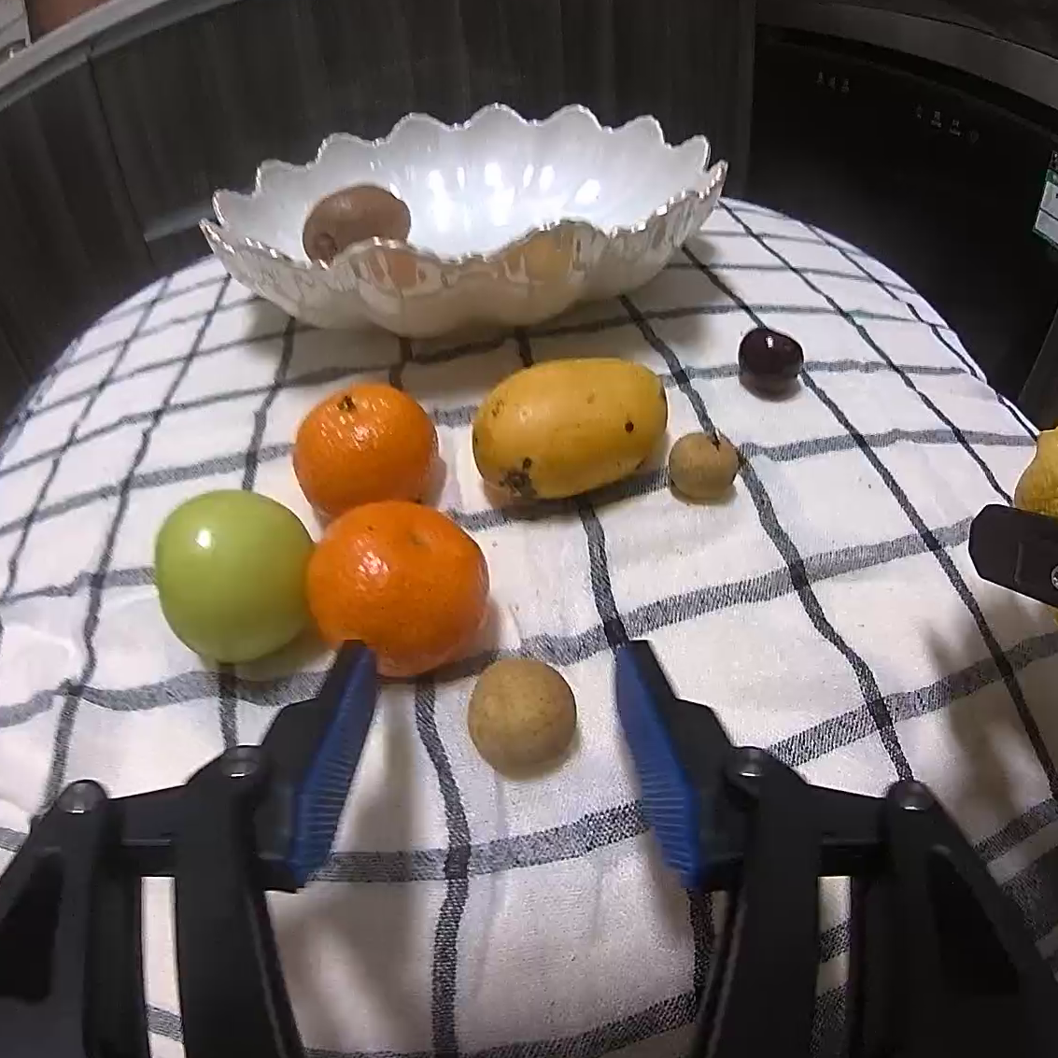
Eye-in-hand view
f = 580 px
Does the right half of the photo contain more or less of the kiwi than the left half?
Options: more | less
less
After flipping this image so left swaps with right, is the green apple on the right or left?
Options: left | right
right
Does the mango fail to be nearer the camera than the kiwi?
Options: yes | no
no
Towing the dark cherry near x=770, y=360 and the small brown fruit near x=521, y=715 away from the lens together, is the dark cherry near x=770, y=360 the trailing one?
Options: yes | no
no
Suppose a depth-based mist overlay is applied to the picture. Which of the dark cherry near x=770, y=360 or the small brown fruit near x=521, y=715 would be hidden more by the mist?
Options: the small brown fruit | the dark cherry
the dark cherry
With the camera turned upside down around its lens axis, which side of the kiwi would the dark cherry near x=770, y=360 be on, right or left?
Options: right | left
left
